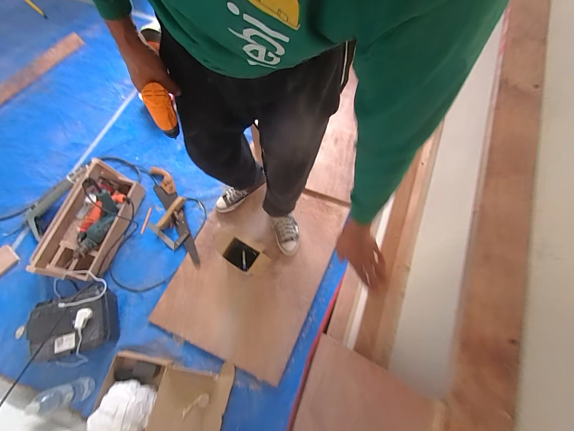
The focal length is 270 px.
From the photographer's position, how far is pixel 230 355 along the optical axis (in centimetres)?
106.7

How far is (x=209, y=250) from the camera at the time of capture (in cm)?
122.5

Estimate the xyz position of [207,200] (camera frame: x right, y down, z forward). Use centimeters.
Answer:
(-39.1, -7.2, 133.9)

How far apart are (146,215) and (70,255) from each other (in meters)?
0.335

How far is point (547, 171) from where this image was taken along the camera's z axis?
332mm

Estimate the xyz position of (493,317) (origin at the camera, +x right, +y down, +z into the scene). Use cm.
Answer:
(22.6, 11.1, 28.7)

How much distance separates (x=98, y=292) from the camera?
1085 mm

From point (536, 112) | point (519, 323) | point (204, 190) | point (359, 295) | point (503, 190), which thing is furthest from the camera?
point (204, 190)

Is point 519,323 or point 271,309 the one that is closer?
point 519,323

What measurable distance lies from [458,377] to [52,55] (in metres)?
2.296

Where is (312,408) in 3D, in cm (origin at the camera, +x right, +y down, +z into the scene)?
(7.2, 53.4, 73.9)

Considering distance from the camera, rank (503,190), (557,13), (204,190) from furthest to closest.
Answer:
(204,190) > (557,13) > (503,190)

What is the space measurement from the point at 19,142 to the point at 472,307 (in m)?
1.966

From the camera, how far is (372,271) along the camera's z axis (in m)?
0.670

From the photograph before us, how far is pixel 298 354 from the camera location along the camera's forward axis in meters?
1.109

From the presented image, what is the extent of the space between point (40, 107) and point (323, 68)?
1.739m

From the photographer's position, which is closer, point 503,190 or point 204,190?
point 503,190

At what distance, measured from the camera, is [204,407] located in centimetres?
102.2

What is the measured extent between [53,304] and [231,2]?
128.7 centimetres

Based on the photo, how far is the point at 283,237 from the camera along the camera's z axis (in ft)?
4.006

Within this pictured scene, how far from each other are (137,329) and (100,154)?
88.2 cm

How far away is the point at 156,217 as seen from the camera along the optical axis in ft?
4.268

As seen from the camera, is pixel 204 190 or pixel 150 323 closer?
pixel 150 323
